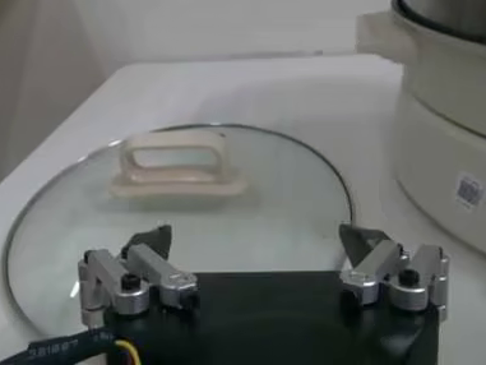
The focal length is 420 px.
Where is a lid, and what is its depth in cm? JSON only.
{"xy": [110, 199], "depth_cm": 37.7}
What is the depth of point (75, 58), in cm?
72.4
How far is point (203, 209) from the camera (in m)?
0.353
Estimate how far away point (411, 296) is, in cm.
14.9
